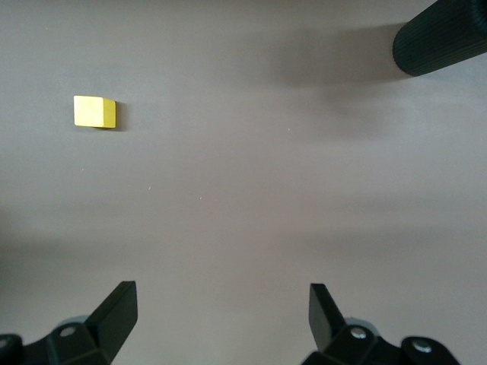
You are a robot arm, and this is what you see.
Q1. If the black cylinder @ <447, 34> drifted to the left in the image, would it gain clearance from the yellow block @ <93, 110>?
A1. no

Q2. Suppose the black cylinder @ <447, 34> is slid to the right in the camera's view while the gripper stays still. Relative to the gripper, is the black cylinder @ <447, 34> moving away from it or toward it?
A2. away from it

